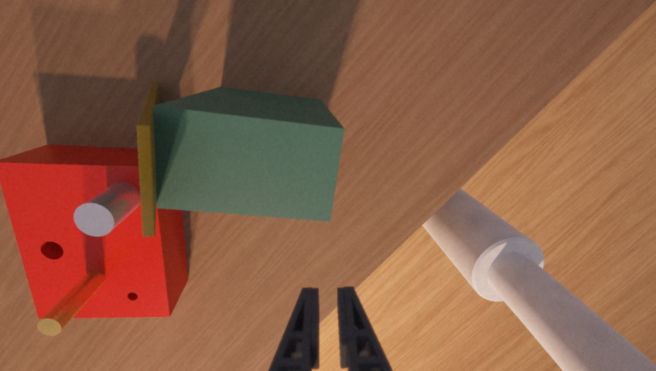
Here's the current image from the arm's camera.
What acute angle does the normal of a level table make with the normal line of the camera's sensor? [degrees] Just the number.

21

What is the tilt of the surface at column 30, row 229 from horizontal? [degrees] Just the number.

0

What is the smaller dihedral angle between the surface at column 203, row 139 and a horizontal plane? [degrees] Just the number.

0

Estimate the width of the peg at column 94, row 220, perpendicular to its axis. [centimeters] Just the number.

3

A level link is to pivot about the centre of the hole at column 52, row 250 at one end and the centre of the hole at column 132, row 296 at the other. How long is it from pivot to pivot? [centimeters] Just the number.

8

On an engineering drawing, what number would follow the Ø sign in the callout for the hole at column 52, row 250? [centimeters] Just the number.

2

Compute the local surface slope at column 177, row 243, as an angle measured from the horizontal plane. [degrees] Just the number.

90

